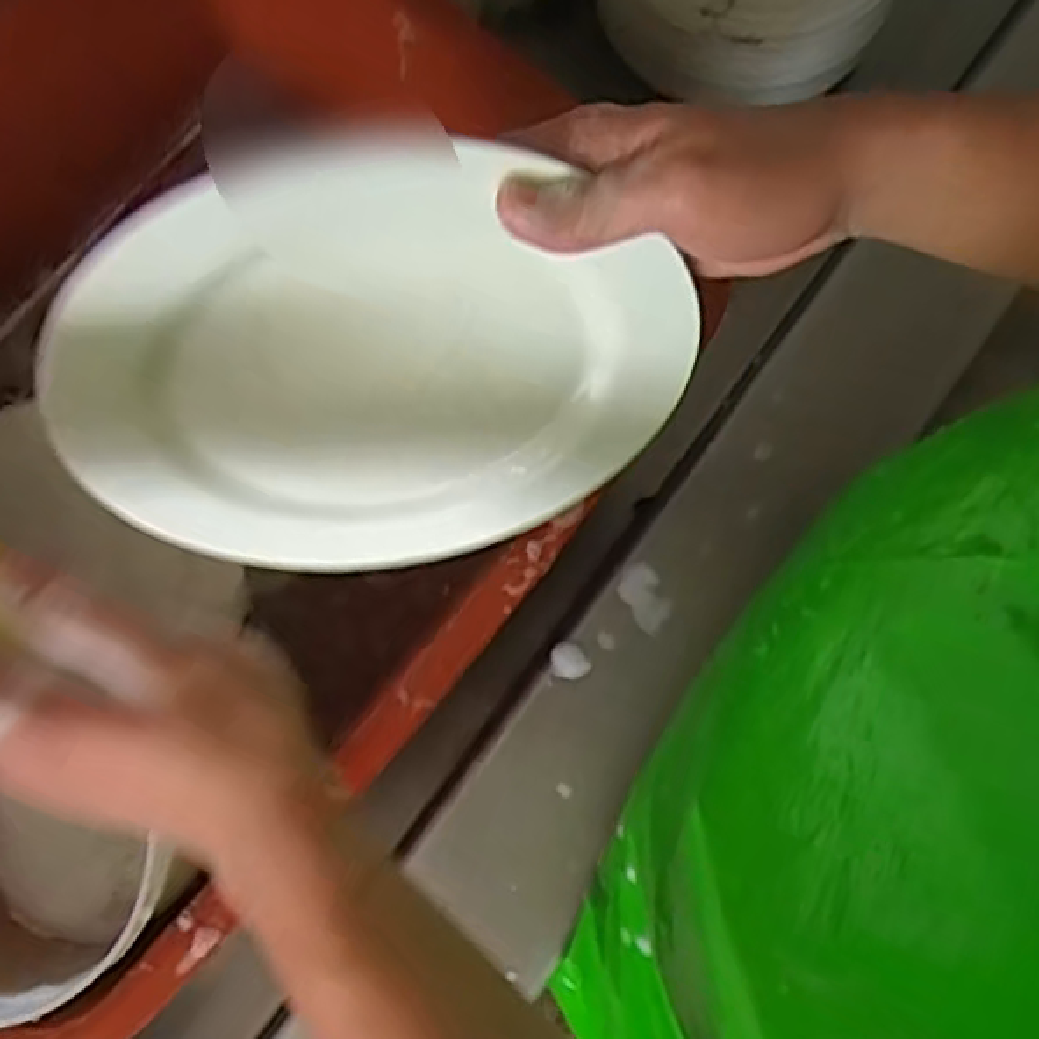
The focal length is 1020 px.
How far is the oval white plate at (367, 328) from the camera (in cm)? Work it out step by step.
Edge pixels: (36, 352), (698, 352)
Physical size ~ 25.7 cm
Apparent size = 698 - 36 = 662 px
Distance = focal length * physical size / apparent size = 1020 * 25.7 / 662 = 39.6 cm
